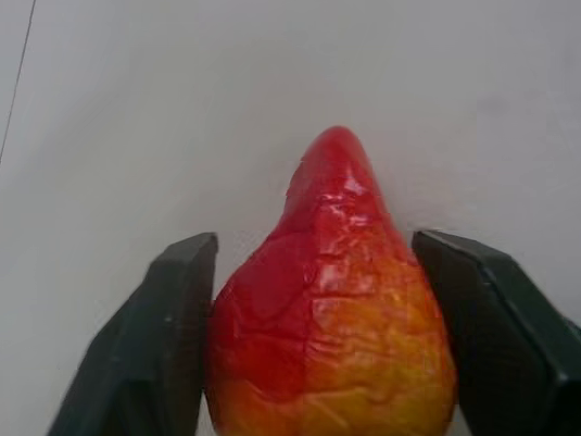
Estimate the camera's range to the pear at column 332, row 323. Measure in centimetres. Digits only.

6.6

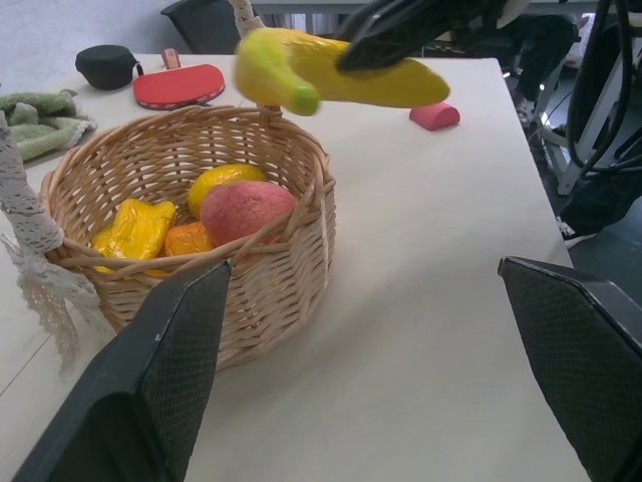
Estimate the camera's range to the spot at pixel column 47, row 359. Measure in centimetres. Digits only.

28.6

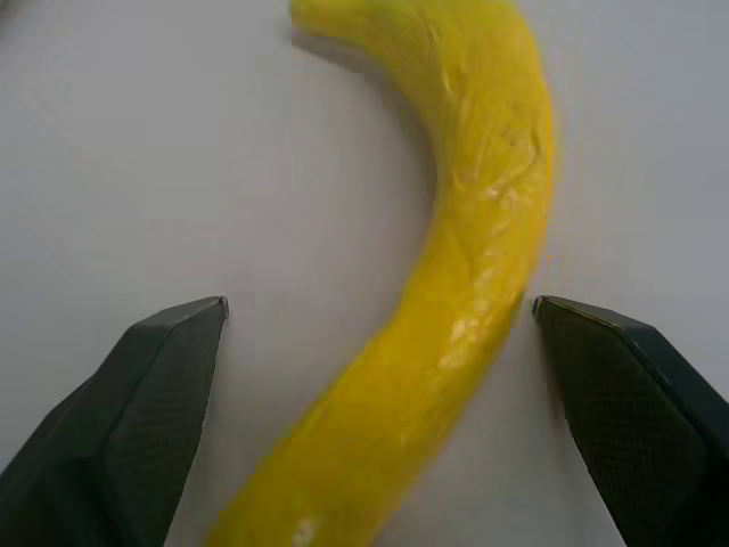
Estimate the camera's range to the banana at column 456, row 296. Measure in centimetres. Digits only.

7.6

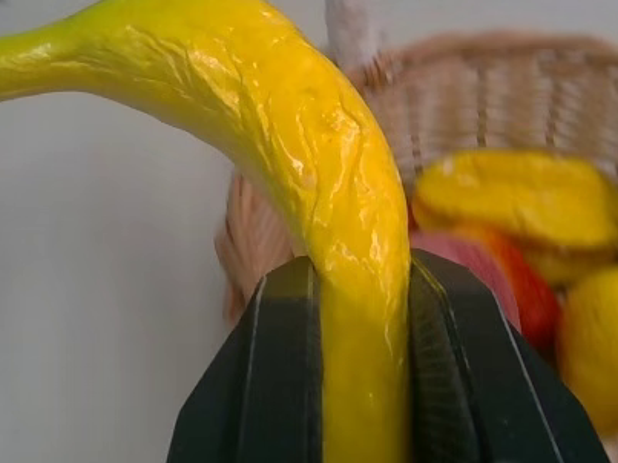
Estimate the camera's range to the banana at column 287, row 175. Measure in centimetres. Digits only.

9.5

